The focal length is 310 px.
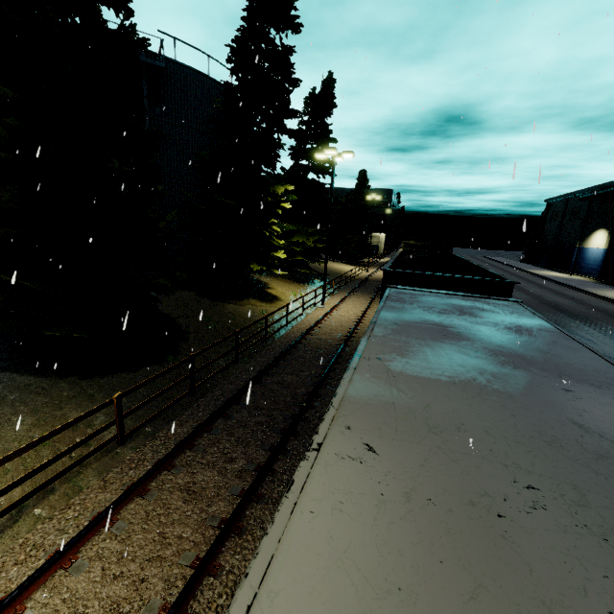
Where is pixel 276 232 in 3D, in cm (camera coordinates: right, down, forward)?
(-199, -489, 2020)

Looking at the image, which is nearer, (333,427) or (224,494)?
(333,427)

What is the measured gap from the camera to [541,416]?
2.04 metres

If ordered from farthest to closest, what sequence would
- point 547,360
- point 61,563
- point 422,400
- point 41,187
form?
point 41,187, point 61,563, point 547,360, point 422,400

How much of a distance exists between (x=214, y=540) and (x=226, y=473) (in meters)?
1.67

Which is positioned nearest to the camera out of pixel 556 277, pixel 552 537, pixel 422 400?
pixel 552 537

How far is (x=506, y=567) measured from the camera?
42.6 inches

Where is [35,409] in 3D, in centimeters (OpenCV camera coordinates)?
(-657, 247, 742)

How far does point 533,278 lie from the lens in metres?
48.7

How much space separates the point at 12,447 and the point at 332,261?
145ft

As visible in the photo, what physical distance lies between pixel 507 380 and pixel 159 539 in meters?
5.90

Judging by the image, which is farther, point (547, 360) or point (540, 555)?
point (547, 360)

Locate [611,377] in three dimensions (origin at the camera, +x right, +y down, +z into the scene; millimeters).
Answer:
(2701, 625, 2723)

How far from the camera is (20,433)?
265 inches

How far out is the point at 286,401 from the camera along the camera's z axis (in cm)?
948

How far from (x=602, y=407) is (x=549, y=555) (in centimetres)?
165

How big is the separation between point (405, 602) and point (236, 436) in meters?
7.50

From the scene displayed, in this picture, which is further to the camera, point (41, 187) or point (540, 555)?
point (41, 187)

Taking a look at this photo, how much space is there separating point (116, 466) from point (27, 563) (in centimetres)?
208

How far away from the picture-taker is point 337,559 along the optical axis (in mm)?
1071

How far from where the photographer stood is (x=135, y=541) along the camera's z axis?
16.7ft

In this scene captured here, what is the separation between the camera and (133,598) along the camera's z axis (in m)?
4.34

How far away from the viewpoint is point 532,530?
123 cm
